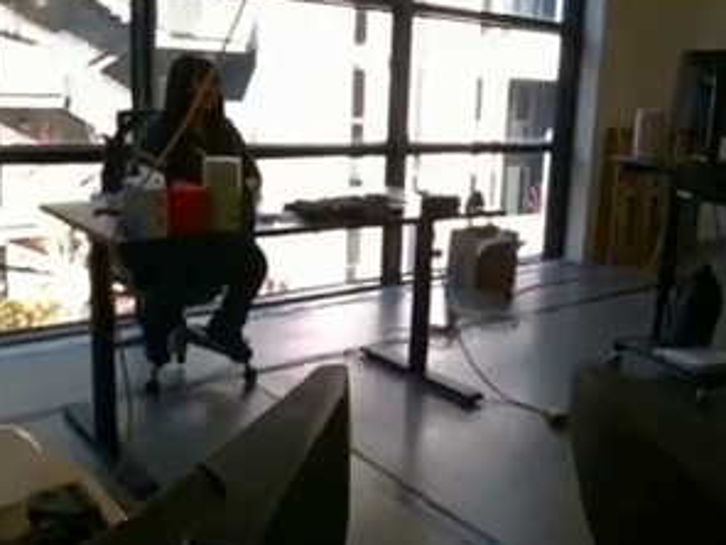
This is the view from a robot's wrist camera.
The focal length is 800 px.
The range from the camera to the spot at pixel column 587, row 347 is 12.9 feet.
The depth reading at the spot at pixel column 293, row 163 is 14.5 feet.
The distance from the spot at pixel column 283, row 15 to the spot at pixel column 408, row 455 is 8.3 feet.
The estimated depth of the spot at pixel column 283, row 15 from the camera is 13.9 feet.
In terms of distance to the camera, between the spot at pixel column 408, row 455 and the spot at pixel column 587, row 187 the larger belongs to the spot at pixel column 587, row 187.
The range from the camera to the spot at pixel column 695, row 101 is 10.2 feet.
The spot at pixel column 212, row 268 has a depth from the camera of 9.5 feet.
